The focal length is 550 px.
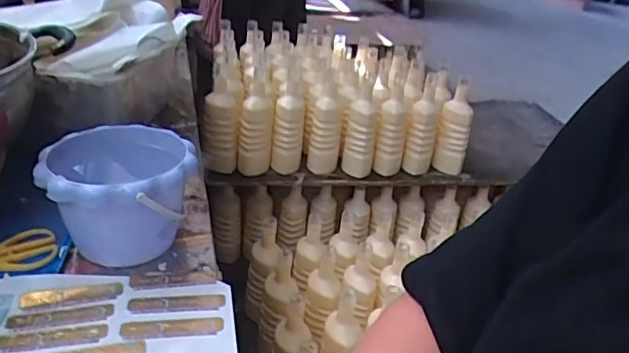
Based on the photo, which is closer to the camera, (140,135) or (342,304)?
(140,135)

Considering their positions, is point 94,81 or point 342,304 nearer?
point 94,81

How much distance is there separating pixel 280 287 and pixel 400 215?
0.581 meters

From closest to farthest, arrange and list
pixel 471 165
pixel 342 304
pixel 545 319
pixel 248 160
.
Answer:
1. pixel 545 319
2. pixel 342 304
3. pixel 248 160
4. pixel 471 165

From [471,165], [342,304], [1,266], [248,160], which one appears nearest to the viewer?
[1,266]

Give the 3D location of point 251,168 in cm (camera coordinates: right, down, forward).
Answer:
(-15.4, -1.9, 136.2)

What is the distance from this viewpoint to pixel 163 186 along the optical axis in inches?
21.06

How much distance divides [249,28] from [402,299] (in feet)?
4.436

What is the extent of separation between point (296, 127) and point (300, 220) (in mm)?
278

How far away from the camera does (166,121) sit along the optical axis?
3.046 feet

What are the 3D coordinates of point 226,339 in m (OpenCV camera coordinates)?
(-0.081, 0.149, 0.504)

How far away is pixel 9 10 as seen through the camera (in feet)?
3.373

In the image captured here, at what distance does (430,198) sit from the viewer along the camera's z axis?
1543mm

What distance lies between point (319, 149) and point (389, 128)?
186 mm

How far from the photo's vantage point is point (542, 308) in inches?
8.89

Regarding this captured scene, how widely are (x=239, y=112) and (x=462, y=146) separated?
0.576 m

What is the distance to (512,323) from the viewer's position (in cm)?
24.0

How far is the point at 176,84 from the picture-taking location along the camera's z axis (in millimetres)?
1059

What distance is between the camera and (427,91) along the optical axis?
4.532 ft

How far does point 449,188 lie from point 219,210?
618mm

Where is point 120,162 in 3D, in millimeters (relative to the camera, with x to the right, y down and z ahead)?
(-221, -16, 631)

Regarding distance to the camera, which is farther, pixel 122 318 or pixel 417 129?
pixel 417 129

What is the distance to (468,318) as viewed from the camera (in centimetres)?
29.6
